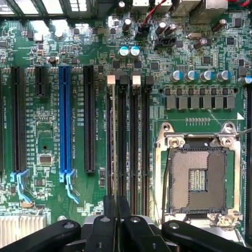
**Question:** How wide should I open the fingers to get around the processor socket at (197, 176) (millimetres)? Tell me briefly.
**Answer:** Looks like 49 millimetres.

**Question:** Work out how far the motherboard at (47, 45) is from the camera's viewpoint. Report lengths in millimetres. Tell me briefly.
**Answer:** It's roughly 192 millimetres from the lens.

